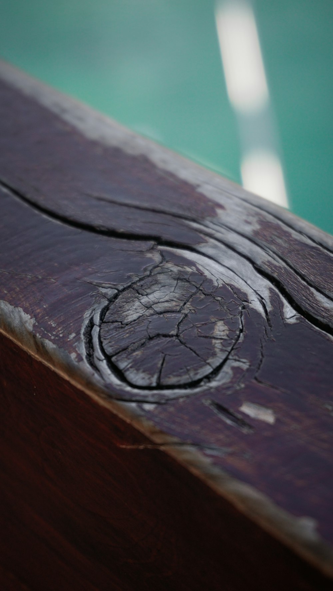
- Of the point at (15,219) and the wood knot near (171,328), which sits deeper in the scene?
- The point at (15,219) sits farther back.
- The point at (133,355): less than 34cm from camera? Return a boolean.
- True
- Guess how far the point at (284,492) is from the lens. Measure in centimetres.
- The point at (284,492) sits about 11.6cm away.
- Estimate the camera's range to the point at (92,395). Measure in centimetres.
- It's 14.4cm away.
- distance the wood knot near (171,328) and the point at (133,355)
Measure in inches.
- That's roughly 0.5in.
